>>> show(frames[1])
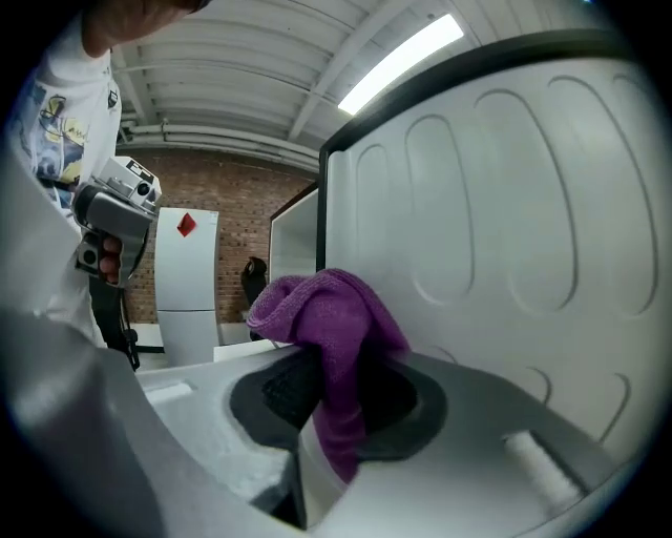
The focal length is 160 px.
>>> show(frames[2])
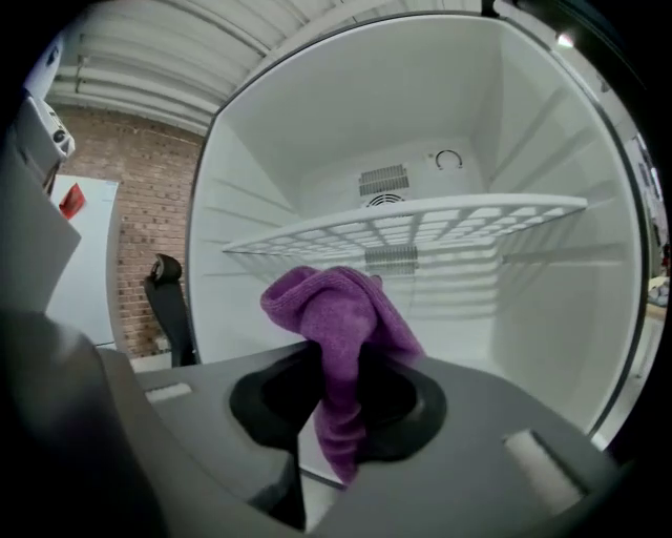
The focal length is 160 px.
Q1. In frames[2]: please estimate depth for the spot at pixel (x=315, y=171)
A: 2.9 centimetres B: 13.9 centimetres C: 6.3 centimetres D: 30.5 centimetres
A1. D

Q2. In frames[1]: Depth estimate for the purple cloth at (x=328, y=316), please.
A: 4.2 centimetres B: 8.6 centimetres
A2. B

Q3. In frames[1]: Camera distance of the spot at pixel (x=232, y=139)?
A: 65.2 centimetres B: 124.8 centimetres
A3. B

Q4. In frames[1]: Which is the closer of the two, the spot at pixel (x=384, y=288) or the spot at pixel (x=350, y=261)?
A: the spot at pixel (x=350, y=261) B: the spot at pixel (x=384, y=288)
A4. B

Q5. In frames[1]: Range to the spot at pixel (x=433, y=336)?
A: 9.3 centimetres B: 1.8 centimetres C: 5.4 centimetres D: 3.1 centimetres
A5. A

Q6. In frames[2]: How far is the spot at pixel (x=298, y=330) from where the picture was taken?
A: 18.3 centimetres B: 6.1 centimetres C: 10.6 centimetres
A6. C

